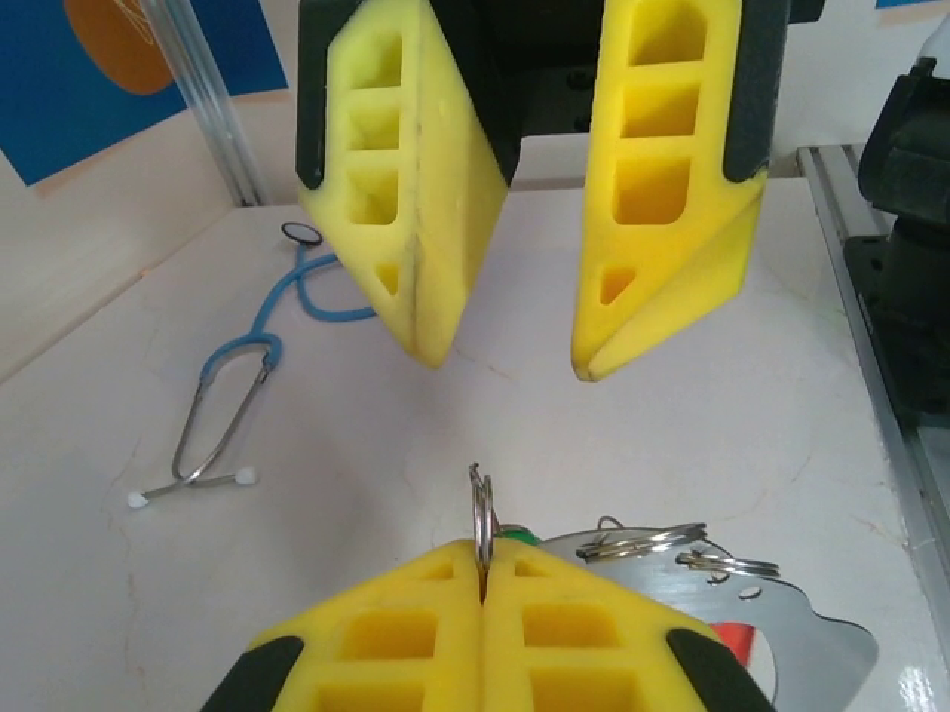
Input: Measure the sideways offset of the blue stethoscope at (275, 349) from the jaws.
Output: left 17.2 centimeters
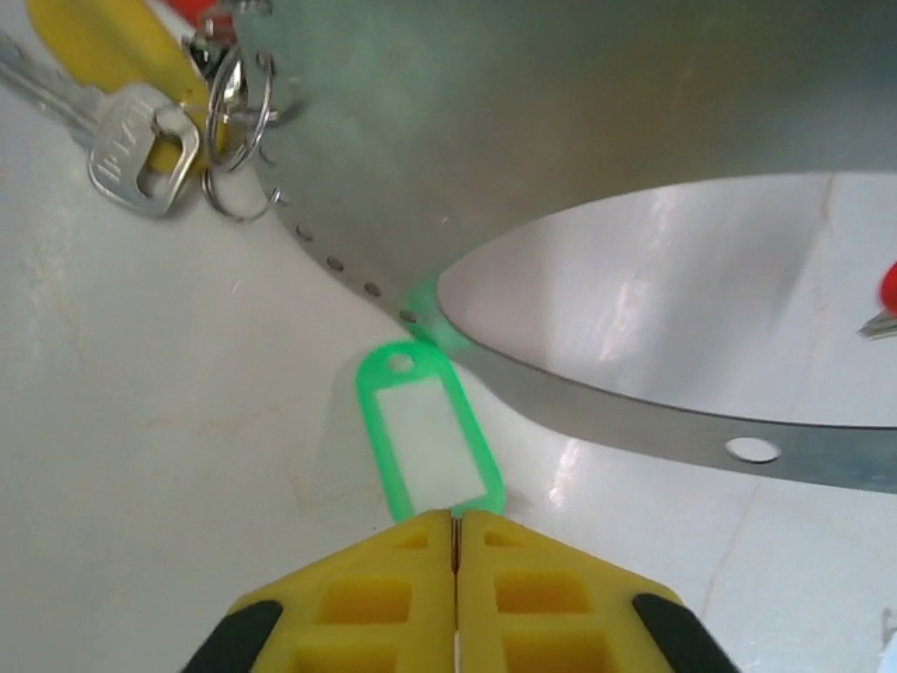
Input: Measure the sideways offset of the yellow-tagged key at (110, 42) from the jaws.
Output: left 7.2 centimeters
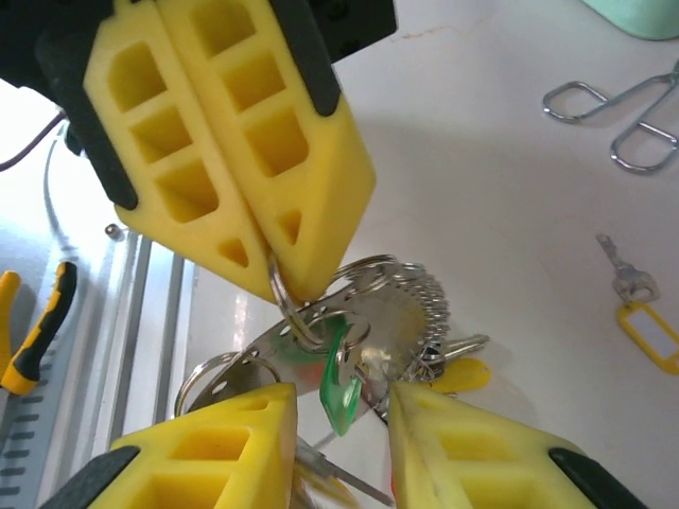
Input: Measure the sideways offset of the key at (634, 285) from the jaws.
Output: right 19.0 centimeters
